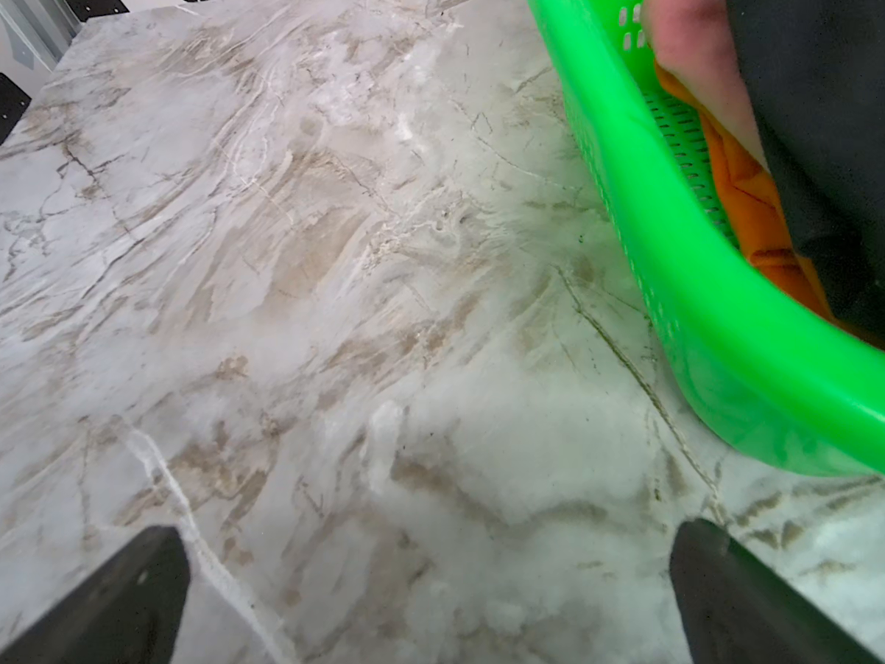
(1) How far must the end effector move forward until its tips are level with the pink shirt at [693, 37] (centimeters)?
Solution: Estimated 15.2 cm.
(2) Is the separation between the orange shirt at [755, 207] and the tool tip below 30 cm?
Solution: yes
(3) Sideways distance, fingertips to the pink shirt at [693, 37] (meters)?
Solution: About 0.104 m right, I think.
